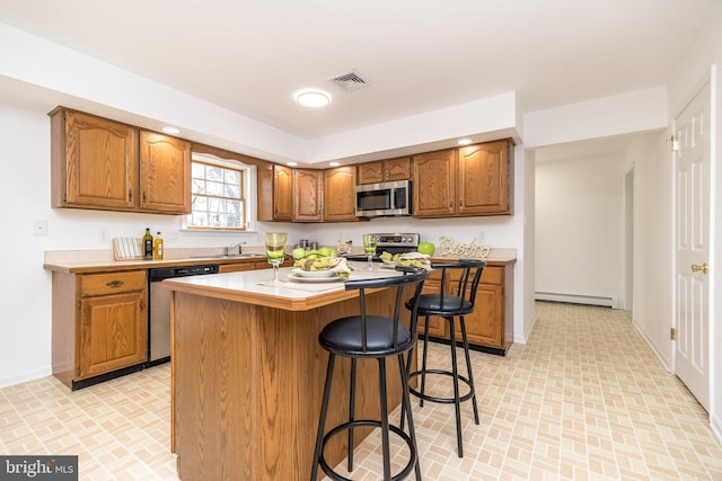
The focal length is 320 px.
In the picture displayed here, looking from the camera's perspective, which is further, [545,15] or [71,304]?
[71,304]

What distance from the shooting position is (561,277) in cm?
550

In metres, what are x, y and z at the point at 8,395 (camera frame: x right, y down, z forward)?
(-2.50, 1.11, 2.30)

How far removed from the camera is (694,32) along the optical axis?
2.14 meters

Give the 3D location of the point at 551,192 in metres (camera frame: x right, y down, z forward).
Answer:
(3.29, -0.84, 5.60)

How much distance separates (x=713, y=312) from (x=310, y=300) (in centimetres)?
243

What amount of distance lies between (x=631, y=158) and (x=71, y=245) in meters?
6.33

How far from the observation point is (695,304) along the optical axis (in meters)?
2.19

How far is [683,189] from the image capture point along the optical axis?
7.96ft

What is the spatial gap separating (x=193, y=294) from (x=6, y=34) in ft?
7.29

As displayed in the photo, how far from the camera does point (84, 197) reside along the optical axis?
2.56 metres

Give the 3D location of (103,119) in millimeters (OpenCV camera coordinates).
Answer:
(-2114, -990, 2652)

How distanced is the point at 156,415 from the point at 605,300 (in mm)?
6021

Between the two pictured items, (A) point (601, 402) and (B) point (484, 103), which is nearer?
(A) point (601, 402)

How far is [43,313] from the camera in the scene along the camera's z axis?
266 centimetres

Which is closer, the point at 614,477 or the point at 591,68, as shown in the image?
the point at 614,477

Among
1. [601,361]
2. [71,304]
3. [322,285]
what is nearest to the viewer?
[322,285]

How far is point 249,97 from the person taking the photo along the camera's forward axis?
307 cm

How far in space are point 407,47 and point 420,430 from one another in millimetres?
2506

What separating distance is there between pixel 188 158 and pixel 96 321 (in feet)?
5.54

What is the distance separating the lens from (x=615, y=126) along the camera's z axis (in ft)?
10.1

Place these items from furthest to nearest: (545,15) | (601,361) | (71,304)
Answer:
(601,361), (71,304), (545,15)

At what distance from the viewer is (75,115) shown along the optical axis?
98.5 inches
